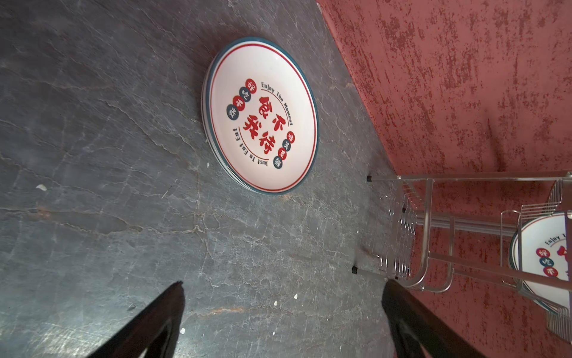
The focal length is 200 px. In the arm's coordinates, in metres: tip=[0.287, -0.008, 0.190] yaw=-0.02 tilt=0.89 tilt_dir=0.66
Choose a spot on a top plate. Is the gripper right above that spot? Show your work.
Top plate: pixel (259, 103)
Where the gripper would land: (172, 231)
Gap right in the image ≈ 0.105 m
Gap up in the image ≈ 0.159 m
Image right, in the arm's axes = (cos(yaw), sin(yaw)) = (cos(-0.02), sin(-0.02)) = (1.000, -0.020)
Image up, in the arm's axes = (-sin(yaw), cos(yaw)) = (0.020, 1.000)
Move = gap right × image right + gap up × image up = 0.105 × (1.000, -0.020) + 0.159 × (0.020, 1.000) = (0.108, 0.157) m
Goal = tip + move = (0.287, -0.008) + (0.108, 0.157) = (0.395, 0.149) m
Distance to move = √(0.108² + 0.157²) = 0.191 m
Lined up (within 0.02 m)? 0.191 ≥ 0.02, so no
